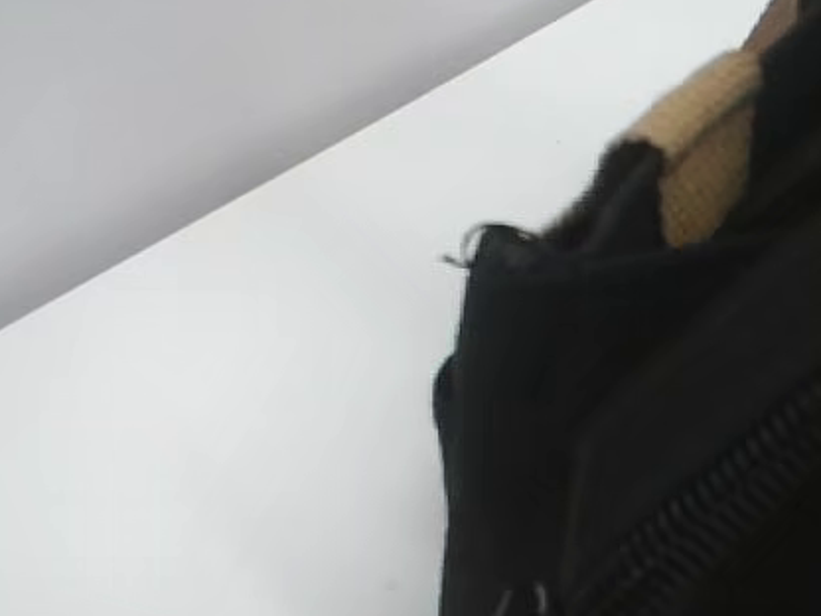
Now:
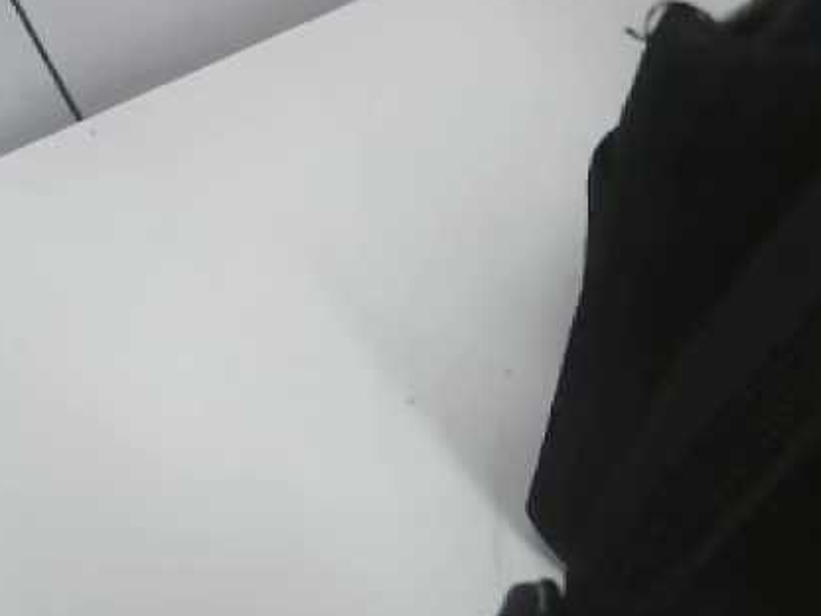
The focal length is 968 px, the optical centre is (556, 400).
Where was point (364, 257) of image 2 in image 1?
[243, 482]
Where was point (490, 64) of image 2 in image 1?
[362, 263]
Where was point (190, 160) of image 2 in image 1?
[49, 405]
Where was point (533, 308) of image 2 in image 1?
[431, 512]
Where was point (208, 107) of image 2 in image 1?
[67, 346]
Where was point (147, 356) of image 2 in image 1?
out of view
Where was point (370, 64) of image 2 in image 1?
[237, 279]
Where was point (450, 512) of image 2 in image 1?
out of view
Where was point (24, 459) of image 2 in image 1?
out of view
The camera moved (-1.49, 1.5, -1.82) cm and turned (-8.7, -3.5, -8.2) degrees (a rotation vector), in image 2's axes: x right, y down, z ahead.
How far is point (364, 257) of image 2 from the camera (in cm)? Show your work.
Match in image 1: (243, 482)
Lens distortion: small
Without the rotation = (243, 482) rotated by (8.7, 3.5, 8.2) degrees = (309, 294)
Parallax in x = 309 - 364 = -55 px
Pixels from centre = 309 - 556 = -247 px
Depth = (focal length × move right - pixels from centre × move ahead) / parallax = (968 × (-1.49) - (-247) × (-1.82)) / (-55) = (-1442.32 - 449.54) / (-55) = -1891.86 / (-55) = 34.4 cm
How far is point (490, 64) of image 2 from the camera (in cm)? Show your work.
Match in image 1: (362, 263)
Lens distortion: small
Without the rotation = (362, 263) rotated by (8.7, 3.5, 8.2) degrees = (450, 88)
Parallax in x = 450 - 490 = -40 px
Pixels from centre = 450 - 556 = -106 px
Depth = (focal length × move right - pixels from centre × move ahead) / parallax = (968 × (-1.49) - (-106) × (-1.82)) / (-40) = (-1442.32 - 192.92) / (-40) = -1635.24 / (-40) = 40.9 cm
